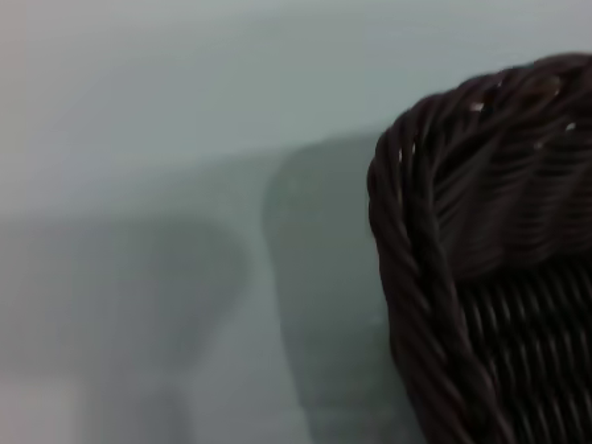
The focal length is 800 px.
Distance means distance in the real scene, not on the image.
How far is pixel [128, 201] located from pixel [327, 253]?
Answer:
around 77 mm
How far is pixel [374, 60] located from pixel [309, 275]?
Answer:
around 108 mm
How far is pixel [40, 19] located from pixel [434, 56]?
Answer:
around 168 mm
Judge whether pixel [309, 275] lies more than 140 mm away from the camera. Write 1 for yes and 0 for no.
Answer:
1
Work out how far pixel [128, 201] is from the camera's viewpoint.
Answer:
around 299 mm
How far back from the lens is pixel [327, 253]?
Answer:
around 307 mm
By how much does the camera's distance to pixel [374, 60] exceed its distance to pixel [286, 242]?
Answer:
around 47 mm
